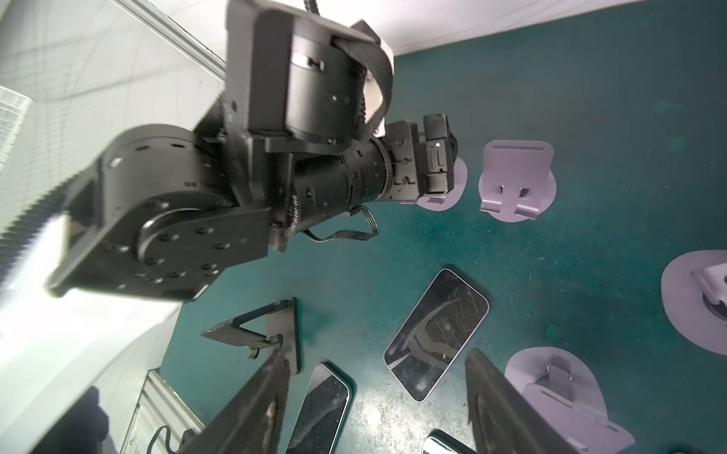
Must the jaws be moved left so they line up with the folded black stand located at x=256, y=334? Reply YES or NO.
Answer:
YES
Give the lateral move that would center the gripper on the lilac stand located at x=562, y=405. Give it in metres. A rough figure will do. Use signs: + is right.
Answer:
+0.13
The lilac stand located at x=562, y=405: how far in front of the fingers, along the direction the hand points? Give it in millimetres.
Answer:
37
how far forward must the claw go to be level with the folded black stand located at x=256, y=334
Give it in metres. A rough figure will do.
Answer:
0.20
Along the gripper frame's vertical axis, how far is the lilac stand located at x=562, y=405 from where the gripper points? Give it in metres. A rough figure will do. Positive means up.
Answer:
-0.10
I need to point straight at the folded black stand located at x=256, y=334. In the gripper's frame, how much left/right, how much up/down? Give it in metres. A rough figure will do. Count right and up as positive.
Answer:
(-0.17, -0.22)
